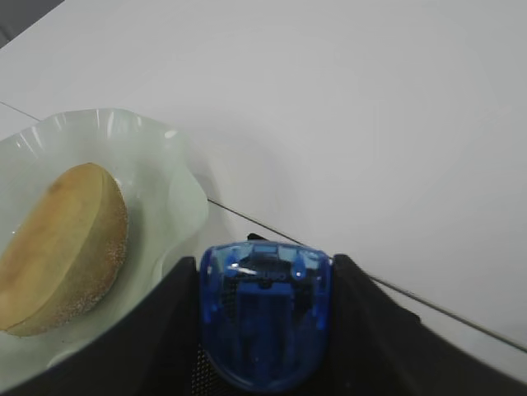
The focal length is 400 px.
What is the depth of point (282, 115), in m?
0.375
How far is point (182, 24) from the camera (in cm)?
51.3
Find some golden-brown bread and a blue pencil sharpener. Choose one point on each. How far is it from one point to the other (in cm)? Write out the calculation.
Golden-brown bread: pixel (61, 261), depth ≈ 24.7 cm
Blue pencil sharpener: pixel (266, 290), depth ≈ 10.9 cm
Gap across the image ≈ 12.5 cm
Depth gap = 24.7 − 10.9 = 13.8 cm
Distance = √(gap across the image² + depth gap²) = √(12.5² + 13.8²) = 18.6 cm
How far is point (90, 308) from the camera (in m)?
0.275
